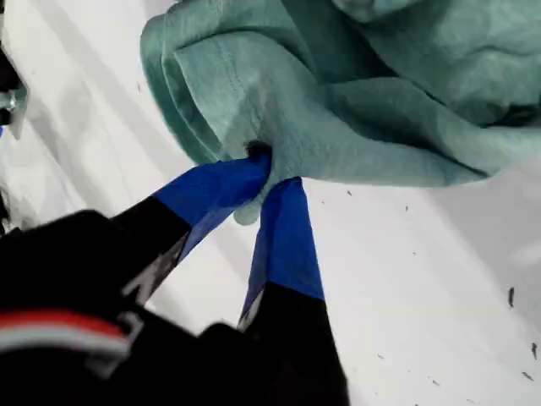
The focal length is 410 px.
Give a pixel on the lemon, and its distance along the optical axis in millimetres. Not visible.
Point to a white table. x=423, y=279
Camera distance of the point at x=457, y=314? ~223 mm.
